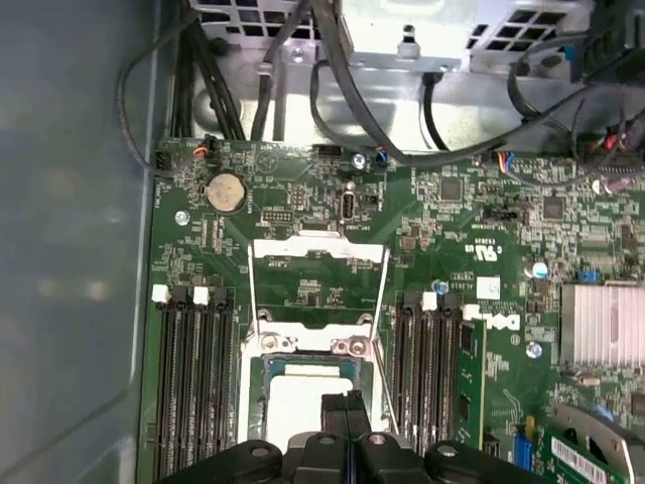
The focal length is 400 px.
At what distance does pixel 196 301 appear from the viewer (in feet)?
0.649

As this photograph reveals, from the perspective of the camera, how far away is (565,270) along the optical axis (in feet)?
0.721

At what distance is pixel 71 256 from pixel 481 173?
202 millimetres

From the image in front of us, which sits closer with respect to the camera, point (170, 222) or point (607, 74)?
point (607, 74)

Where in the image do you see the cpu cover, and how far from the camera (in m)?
(317, 242), 0.213 m

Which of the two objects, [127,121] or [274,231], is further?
[274,231]

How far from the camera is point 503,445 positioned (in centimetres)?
21.4

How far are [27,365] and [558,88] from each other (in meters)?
0.296

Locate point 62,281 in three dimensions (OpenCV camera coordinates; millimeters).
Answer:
(-94, 13, 144)

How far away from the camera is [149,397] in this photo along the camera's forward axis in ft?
0.688

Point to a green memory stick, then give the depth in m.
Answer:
[468,393], 0.196 m

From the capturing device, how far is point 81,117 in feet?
0.490

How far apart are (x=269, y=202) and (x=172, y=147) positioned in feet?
0.201

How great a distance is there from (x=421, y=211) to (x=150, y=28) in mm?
173

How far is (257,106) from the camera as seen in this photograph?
0.237 m

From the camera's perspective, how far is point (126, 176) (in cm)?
19.0

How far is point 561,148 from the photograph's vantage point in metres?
0.234

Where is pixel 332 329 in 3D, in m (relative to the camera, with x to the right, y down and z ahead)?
(0.006, 0.043, 0.207)

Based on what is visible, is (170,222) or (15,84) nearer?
(15,84)
